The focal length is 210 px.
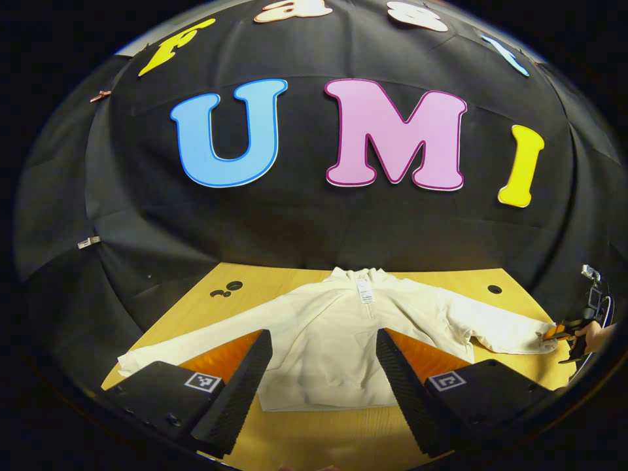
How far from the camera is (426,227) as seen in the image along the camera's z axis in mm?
505

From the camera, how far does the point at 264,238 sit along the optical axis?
24.24 inches

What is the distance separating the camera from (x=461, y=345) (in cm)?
29.5

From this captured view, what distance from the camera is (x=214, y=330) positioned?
414 millimetres

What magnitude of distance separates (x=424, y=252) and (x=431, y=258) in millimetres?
39

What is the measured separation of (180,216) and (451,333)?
84.6cm

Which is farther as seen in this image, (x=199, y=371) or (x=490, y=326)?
(x=490, y=326)

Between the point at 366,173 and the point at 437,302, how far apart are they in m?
0.399

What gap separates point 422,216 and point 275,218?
392mm

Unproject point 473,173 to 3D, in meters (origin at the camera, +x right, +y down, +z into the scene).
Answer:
(0.399, -0.184, 0.395)

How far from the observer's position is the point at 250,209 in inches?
21.73

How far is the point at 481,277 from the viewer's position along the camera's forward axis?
0.526 metres

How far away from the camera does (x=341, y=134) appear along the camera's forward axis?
0.405 m

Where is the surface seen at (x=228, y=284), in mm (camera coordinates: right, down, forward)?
(-270, 172, 605)

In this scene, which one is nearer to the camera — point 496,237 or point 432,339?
point 432,339

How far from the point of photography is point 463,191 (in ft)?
1.400

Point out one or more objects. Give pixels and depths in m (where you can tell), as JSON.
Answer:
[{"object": "cream-white zip-neck garment", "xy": [324, 339], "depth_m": 0.389}, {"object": "wooden table", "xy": [324, 438]}]

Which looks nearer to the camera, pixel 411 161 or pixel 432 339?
pixel 432 339
